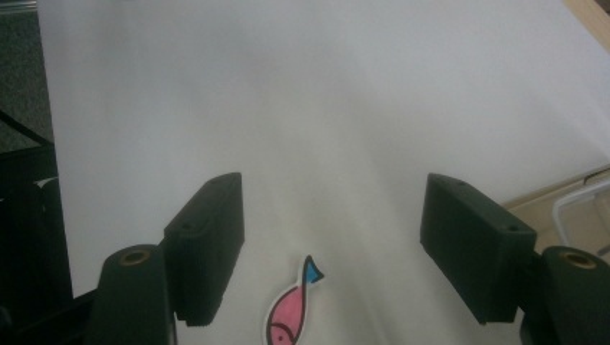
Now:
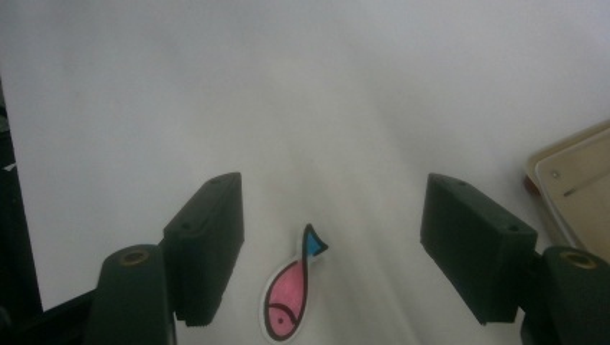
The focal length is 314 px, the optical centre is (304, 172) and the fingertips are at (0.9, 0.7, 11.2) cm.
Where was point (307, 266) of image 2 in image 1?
[305, 291]
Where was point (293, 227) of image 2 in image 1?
[295, 256]
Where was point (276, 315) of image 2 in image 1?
[277, 333]
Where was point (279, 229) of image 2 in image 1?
[282, 257]
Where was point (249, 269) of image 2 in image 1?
[254, 289]
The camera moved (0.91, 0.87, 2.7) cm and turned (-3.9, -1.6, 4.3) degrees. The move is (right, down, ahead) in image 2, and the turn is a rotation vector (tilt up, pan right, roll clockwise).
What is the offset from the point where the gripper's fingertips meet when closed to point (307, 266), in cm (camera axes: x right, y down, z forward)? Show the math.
Same point in image 1: (305, 291)
Lens distortion: small
With the camera's turn undone = (305, 291) rotated by (3.9, 1.6, -4.3) degrees = (322, 267)
Shift in x = 322 − 307 = 15 px
Pixels from centre = 322 − 304 = 18 px
Depth = (focal length × move right − pixels from centre × move ahead) ÷ shift = (314 × 0.91 − 18 × 2.7) ÷ 15 = (285.74 − 48.6) ÷ 15 = 237.14 ÷ 15 = 15.8 cm
Right of the camera = (x − centre x) × depth ÷ focal length = (307 − 304) × 15.8 ÷ 314 = 0.2 cm
Down from the camera = (y − centre y) × depth ÷ focal length = (266 − 172) × 15.8 ÷ 314 = 4.7 cm
Offset = (right, down, depth) − fingertips = (0.2, 4.7, 15.8) − (0.9, 0.7, 11.2) = (-0.7, 4.0, 4.6) cm
If I closed now, would that point be between the fingertips? no
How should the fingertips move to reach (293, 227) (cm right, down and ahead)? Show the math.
Same point in image 1: (295, 256)
Lens distortion: small
With the camera's turn undone = (295, 256) rotated by (3.9, 1.6, -4.3) degrees = (309, 234)
Shift in x = 309 − 293 = 16 px
Pixels from centre = 309 − 304 = 5 px
Depth = (focal length × move right − pixels from centre × move ahead) ÷ shift = (314 × 0.91 − 5 × 2.7) ÷ 16 = (285.74 − 13.5) ÷ 16 = 272.24 ÷ 16 = 17.0 cm
Right of the camera = (x − centre x) × depth ÷ focal length = (293 − 304) × 17.0 ÷ 314 = -0.6 cm
Down from the camera = (y − centre y) × depth ÷ focal length = (227 − 172) × 17.0 ÷ 314 = 3.0 cm
Offset = (right, down, depth) − fingertips = (-0.6, 3.0, 17.0) − (0.9, 0.7, 11.2) = (-1.5, 2.3, 5.8) cm
If I closed now, would that point be between the fingertips? no
